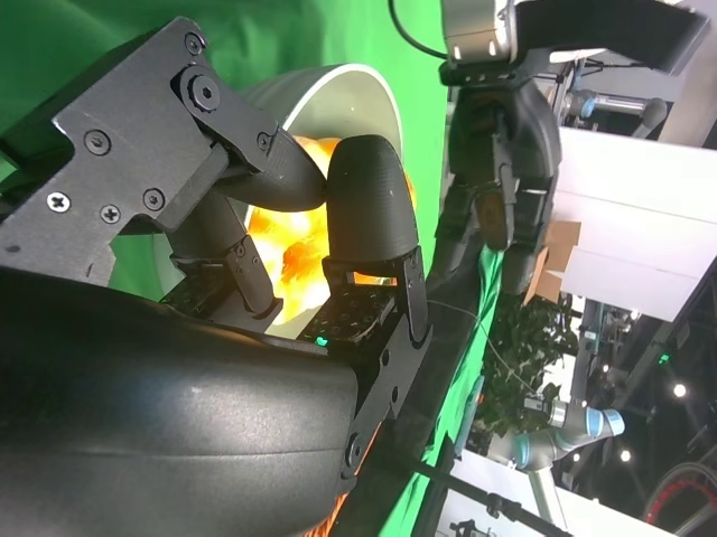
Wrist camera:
Relative to the camera, the point at [599, 252] sits at a depth of 8.5ft.
The vector from the point at [622, 122] to the point at [597, 271] has a length of 2.9ft.
The point at [387, 58] and the point at [597, 271] differ in depth, and the closer of them is the point at [387, 58].
The range from the camera to the point at [622, 122] is 8.4ft.
Of the point at [530, 148] and the point at [597, 197], the one with the larger depth is the point at [597, 197].
The direct distance between the point at [599, 252] and the point at [597, 197] works out to 1.2ft.
